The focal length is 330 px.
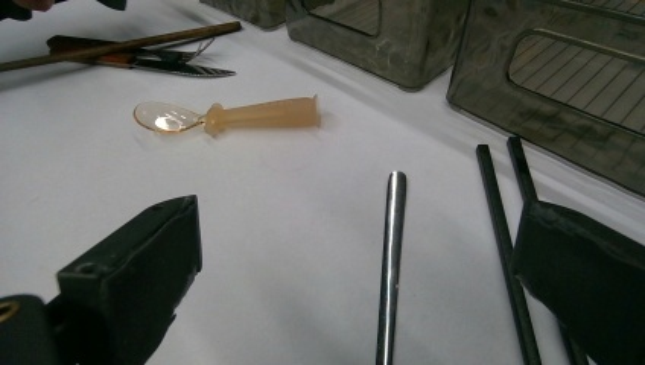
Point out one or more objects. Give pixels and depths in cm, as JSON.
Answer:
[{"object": "metal straw", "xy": [391, 266], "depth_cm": 15.3}]

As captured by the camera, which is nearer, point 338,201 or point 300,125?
point 338,201

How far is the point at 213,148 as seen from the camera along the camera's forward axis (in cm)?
22.1

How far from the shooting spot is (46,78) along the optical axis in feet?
1.022

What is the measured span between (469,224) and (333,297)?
76mm

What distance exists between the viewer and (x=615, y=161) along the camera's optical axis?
164 millimetres

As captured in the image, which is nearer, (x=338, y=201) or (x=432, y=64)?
(x=338, y=201)

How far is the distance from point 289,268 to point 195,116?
14.2cm

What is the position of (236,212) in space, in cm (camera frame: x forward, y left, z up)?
(18.4, 4.8, -1.6)

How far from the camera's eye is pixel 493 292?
5.54 inches

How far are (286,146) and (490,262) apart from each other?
5.23 inches

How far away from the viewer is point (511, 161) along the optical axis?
7.37 inches

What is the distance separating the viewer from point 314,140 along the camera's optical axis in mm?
216

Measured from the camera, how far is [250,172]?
0.203 meters

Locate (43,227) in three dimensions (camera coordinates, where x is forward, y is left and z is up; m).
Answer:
(0.191, 0.162, -0.026)

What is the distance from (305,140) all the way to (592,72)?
0.209 metres

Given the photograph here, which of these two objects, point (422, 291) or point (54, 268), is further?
point (54, 268)

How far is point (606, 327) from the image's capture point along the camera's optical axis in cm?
6.2
